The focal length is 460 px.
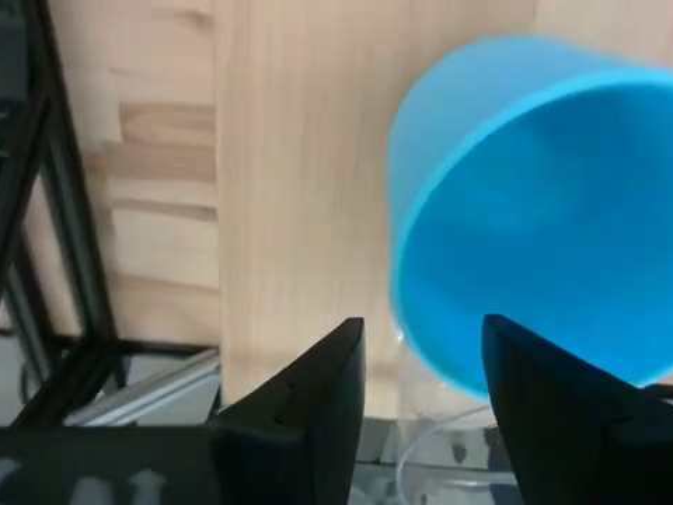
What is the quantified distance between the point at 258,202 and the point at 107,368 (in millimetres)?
317

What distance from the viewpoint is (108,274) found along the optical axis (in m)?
0.398

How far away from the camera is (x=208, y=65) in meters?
0.305

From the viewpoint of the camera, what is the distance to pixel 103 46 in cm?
30.4

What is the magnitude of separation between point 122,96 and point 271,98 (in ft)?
0.651

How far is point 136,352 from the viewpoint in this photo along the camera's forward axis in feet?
1.452

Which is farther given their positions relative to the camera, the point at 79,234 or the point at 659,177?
the point at 79,234

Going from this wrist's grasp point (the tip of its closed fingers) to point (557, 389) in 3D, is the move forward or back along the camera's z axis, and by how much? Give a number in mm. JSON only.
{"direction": "back", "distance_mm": 41}

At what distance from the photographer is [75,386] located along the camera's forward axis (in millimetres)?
382

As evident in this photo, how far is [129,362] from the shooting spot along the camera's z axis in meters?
0.448

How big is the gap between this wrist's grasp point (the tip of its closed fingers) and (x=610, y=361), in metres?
0.061

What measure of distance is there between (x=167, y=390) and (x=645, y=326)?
0.368 m

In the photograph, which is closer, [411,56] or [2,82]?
[411,56]

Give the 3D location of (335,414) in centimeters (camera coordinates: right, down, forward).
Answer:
(0.0, 2.5, 7.1)

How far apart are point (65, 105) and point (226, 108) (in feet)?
0.681

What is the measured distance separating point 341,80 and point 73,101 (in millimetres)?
242

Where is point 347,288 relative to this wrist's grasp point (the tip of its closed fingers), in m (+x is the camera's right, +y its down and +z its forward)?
(-0.015, -0.004, 0.103)

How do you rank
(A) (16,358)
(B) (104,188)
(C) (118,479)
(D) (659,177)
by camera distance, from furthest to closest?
(A) (16,358) → (B) (104,188) → (D) (659,177) → (C) (118,479)

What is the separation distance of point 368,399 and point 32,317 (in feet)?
1.018

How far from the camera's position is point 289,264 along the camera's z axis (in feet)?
0.673

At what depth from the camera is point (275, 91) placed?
16.7 cm

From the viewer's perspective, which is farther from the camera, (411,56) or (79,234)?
(79,234)

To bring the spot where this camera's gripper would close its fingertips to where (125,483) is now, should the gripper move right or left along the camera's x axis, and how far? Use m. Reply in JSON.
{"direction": "left", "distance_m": 0.038}

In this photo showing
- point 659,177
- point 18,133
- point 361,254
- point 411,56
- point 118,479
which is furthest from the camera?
point 18,133

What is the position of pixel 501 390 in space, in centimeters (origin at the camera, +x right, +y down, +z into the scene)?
(3.4, 2.8, 8.9)

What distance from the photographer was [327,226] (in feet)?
0.638

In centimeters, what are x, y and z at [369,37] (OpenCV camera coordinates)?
(1.2, -7.4, 15.6)
